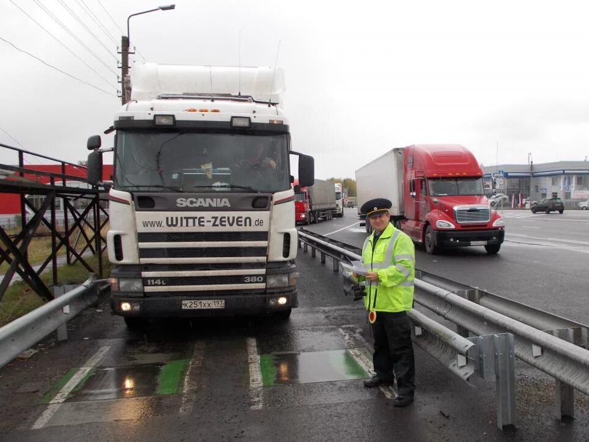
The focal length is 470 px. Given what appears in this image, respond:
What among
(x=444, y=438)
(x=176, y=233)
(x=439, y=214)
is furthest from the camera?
(x=439, y=214)

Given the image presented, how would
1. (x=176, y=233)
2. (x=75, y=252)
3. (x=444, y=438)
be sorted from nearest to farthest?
(x=444, y=438) < (x=176, y=233) < (x=75, y=252)

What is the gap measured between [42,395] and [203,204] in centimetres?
246

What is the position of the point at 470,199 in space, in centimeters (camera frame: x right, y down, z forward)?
(530, -64, 1409)

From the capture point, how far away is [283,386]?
4.44 m

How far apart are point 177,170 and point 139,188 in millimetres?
491

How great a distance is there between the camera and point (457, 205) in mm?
13764

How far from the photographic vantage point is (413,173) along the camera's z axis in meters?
16.0

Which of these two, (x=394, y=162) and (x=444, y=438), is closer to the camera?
(x=444, y=438)

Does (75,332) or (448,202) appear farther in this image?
(448,202)

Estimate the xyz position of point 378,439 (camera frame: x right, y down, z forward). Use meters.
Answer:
(0.61, 1.58, 3.37)

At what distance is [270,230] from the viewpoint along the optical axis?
5571mm

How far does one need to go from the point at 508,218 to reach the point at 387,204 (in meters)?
35.2

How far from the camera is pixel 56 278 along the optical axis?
25.9 feet

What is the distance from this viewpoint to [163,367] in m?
5.03

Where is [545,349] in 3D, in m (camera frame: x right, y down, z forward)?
(1.74, 0.89, 3.23)

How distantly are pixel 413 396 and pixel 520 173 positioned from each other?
264 ft

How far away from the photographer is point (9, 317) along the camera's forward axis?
22.2 ft

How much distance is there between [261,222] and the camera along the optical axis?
5.50 metres

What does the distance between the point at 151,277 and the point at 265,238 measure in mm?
1393

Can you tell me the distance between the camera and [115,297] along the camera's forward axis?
542 centimetres

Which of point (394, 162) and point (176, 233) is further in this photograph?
point (394, 162)

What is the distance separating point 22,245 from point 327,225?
2860cm
